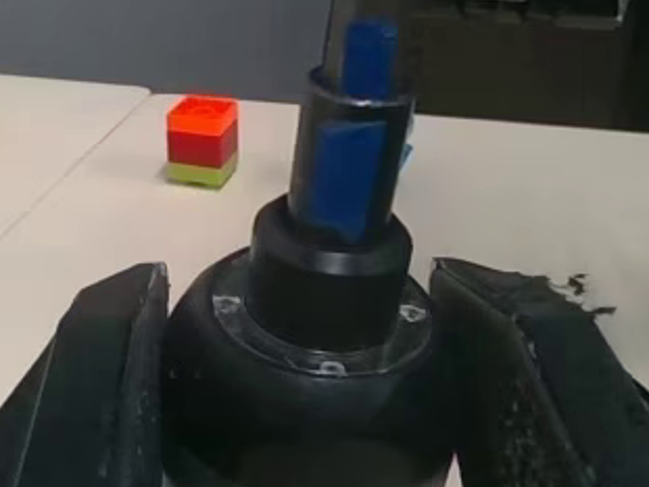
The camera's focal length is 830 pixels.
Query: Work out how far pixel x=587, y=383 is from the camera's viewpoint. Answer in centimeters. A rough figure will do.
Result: Close to 7 cm.
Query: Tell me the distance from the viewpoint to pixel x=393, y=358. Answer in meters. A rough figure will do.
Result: 0.08 m or so.
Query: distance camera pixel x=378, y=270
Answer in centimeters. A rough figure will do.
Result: Maybe 8 cm.
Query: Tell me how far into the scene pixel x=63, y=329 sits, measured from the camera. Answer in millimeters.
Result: The camera is 77 mm from pixel x=63, y=329.
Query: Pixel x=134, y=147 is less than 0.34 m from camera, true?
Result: no
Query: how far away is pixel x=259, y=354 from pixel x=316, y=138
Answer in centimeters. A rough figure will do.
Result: Roughly 2 cm in a straight line.
